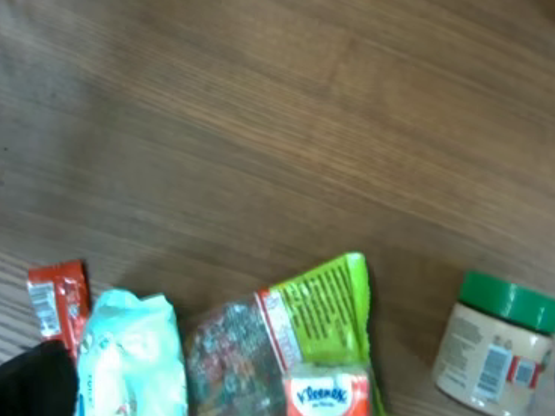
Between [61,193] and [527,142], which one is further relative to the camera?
[527,142]

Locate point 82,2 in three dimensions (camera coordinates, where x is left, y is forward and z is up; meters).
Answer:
(0.127, 0.327, 0.135)

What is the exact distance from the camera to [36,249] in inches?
12.86

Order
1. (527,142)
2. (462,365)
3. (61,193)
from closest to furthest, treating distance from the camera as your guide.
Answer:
1. (462,365)
2. (61,193)
3. (527,142)

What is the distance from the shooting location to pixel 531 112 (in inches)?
14.20

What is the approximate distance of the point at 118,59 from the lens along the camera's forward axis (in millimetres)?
330

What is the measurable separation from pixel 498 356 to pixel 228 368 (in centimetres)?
16.8

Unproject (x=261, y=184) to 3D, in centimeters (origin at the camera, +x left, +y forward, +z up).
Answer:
(1.0, 34.0, 1.6)

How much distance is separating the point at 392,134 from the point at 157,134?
0.539ft

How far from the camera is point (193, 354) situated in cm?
31.5

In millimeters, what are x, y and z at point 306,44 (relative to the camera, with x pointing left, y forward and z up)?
(-21, 342, 116)

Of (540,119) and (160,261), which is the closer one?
(160,261)

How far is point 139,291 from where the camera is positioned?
1.093 feet

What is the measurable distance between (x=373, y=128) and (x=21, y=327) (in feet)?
0.878

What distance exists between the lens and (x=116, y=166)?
330 millimetres

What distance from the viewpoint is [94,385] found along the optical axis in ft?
0.916

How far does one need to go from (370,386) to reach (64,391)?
22.5 centimetres

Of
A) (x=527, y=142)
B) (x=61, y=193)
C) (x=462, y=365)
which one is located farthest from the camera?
(x=527, y=142)

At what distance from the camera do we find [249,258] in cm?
34.0

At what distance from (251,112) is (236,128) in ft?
0.051

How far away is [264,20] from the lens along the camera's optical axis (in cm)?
33.9

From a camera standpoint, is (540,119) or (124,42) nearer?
(124,42)

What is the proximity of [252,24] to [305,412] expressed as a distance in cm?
25.4
